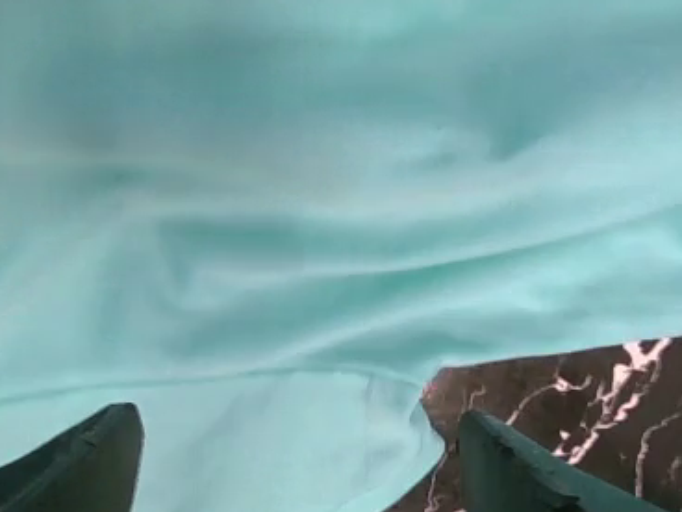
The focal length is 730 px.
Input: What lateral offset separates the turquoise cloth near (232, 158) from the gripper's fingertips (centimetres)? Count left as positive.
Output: 2.1
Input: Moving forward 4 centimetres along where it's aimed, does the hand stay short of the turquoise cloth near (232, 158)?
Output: Yes
